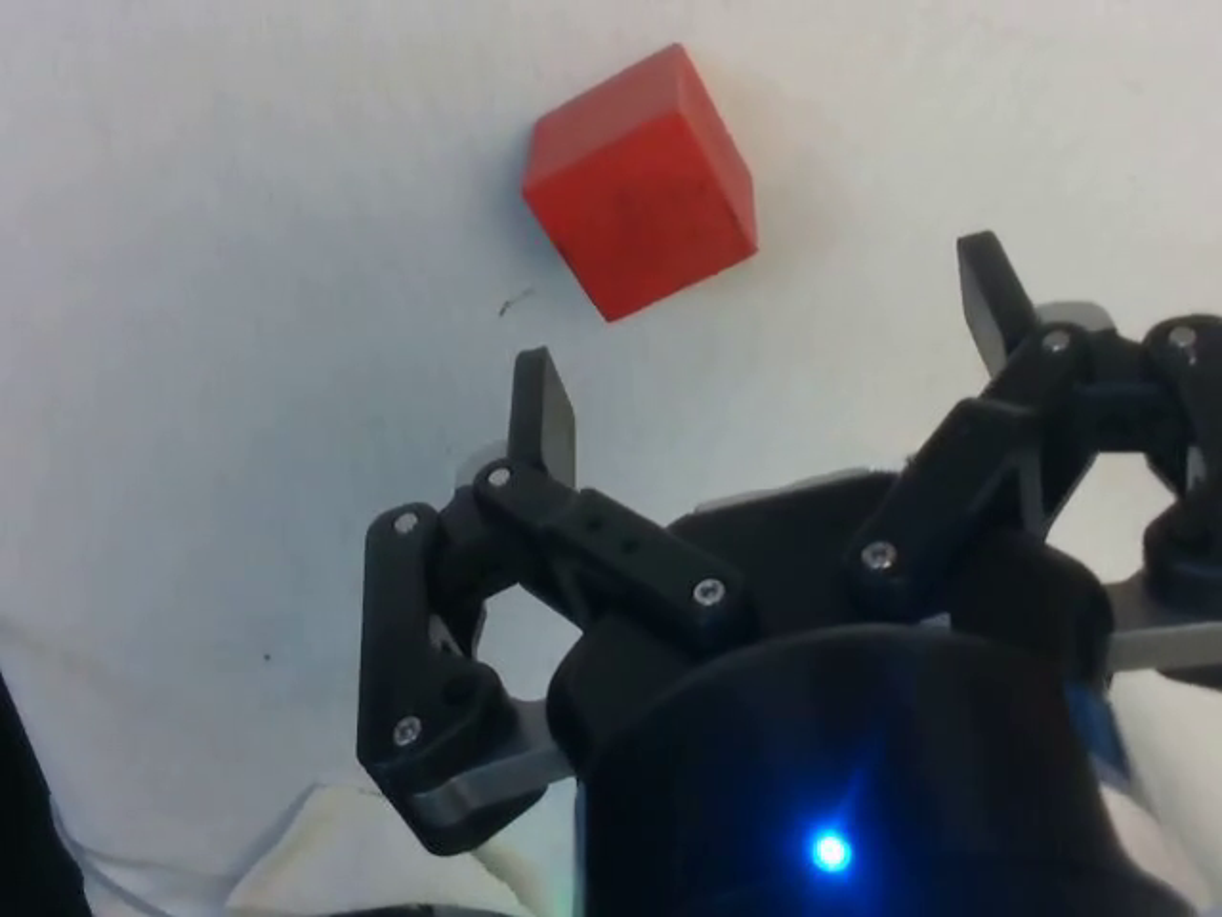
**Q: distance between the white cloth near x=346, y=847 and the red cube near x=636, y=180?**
approx 16.1 inches

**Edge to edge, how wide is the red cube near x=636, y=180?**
2.4 inches, roughly.

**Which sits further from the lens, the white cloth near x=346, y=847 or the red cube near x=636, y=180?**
The white cloth lies farther out.

